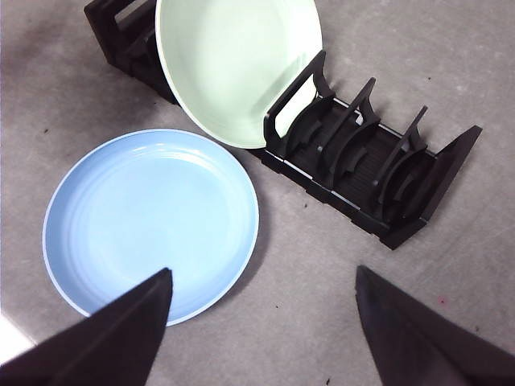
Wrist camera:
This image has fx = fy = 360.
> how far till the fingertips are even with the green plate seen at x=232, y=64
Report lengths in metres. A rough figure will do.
Measured along the approach axis, the fingertips are short of the green plate seen at x=232, y=64 by 0.29 metres.
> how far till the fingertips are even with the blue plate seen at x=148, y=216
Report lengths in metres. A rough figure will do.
Measured along the approach axis, the fingertips are short of the blue plate seen at x=148, y=216 by 0.23 metres.
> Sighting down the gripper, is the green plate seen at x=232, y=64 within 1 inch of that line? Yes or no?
no
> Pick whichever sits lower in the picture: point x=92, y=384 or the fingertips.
Point x=92, y=384 is lower in the picture.
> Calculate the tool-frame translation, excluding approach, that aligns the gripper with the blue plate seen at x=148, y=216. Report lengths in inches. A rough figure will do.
In the gripper frame, pointing the fingers straight at the blue plate seen at x=148, y=216 calls for a shift of 5 inches left and 3 inches down.
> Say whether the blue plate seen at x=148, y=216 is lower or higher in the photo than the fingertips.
In the photo, the blue plate seen at x=148, y=216 appears higher than the fingertips.
